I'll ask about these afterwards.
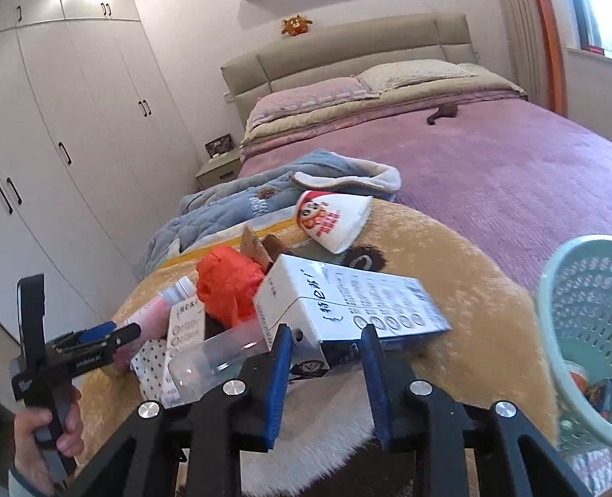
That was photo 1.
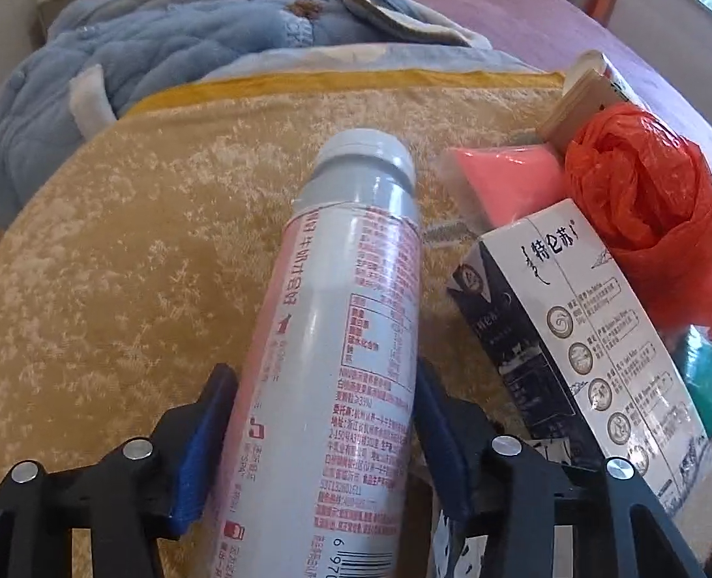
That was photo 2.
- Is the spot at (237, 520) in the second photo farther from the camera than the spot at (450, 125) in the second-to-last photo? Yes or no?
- no
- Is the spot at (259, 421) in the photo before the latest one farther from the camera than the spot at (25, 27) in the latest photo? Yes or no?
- no
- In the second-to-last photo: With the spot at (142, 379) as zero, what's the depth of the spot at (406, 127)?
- 90.5 centimeters
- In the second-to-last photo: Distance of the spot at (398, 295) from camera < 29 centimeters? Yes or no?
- yes
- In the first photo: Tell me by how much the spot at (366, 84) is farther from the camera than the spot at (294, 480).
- 127.6 centimeters
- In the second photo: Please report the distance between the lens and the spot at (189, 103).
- 19.0 centimeters
